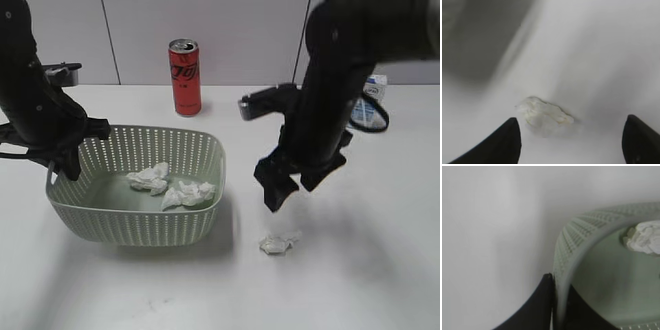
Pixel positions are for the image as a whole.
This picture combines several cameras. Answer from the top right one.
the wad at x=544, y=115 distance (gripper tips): 10 cm.
